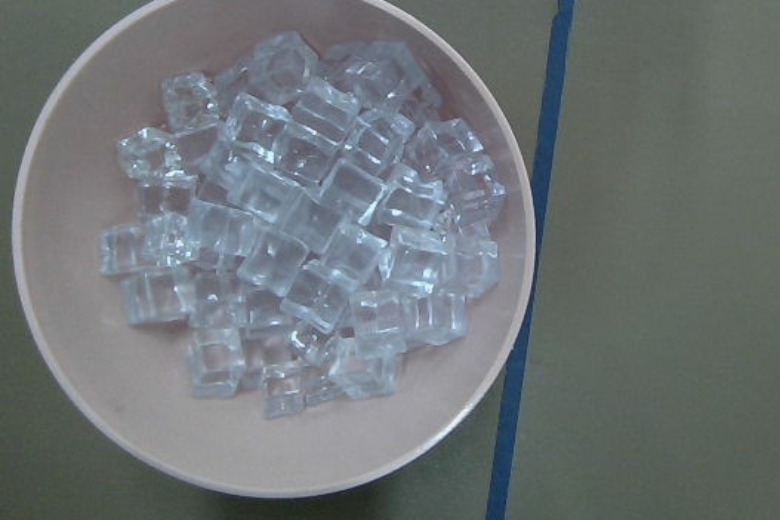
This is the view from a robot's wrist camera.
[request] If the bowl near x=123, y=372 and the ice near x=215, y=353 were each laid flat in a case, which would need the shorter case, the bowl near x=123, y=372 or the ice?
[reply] The ice.
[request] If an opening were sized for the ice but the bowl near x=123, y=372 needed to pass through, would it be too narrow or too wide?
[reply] Too narrow.
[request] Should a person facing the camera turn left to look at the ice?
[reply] No.
